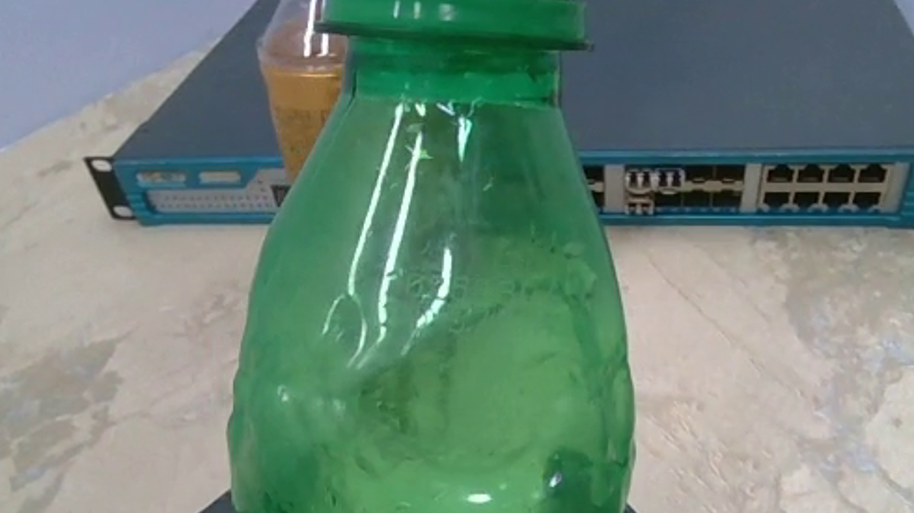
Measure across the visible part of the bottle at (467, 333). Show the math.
Physical span ≈ 4.4 cm
Endpoints: (245, 333), (625, 333)
Span in the image = 625 − 245 = 380 px
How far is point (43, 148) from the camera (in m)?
0.57
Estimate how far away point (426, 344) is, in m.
0.08
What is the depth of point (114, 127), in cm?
57.9
